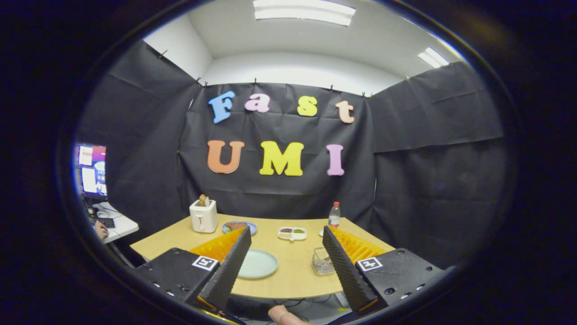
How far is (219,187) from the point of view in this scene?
1.050m

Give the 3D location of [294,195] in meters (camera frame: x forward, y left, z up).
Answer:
(1.149, -0.015, -0.268)

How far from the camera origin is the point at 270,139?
1.169 metres

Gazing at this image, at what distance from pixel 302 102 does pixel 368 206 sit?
1257 millimetres

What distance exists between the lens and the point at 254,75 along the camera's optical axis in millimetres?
1208

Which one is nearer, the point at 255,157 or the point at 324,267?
the point at 324,267

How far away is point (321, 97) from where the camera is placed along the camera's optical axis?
1.283 meters

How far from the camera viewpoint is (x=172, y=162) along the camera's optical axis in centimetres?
88.2

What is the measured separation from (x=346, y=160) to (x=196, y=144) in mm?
1311

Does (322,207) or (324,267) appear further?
(322,207)

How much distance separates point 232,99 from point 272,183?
3.134 ft

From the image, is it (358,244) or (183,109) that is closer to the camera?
(358,244)

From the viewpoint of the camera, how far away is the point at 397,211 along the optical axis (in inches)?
34.10

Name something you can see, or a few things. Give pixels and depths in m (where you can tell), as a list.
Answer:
- bench [288, 282]
- bottle [334, 214]: 0.709 m
- wire cutlery holder [322, 262]
- pale plate [258, 264]: 0.406 m
- toaster [203, 216]: 0.559 m

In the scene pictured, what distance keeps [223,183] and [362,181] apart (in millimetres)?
1170

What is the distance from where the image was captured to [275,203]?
3.677 ft

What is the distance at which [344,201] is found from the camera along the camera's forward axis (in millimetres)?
1179

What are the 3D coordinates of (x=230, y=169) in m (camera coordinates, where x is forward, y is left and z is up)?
(1.086, 0.499, -0.031)
